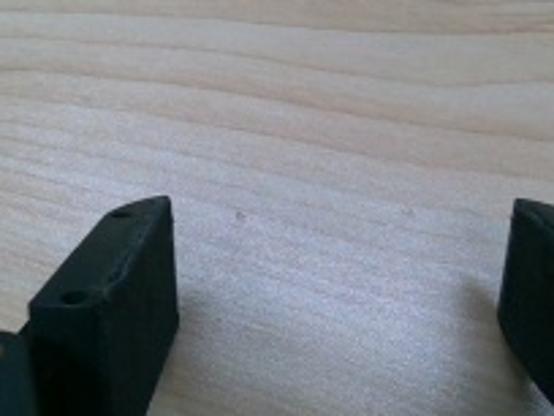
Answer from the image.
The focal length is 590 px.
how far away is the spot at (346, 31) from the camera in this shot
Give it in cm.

14.2 centimetres

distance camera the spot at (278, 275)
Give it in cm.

11.0 centimetres

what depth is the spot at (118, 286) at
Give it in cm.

6.8 centimetres

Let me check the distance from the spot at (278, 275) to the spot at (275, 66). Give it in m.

0.052 metres

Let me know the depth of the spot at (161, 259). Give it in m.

0.085 metres

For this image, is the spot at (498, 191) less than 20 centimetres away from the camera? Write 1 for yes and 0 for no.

1

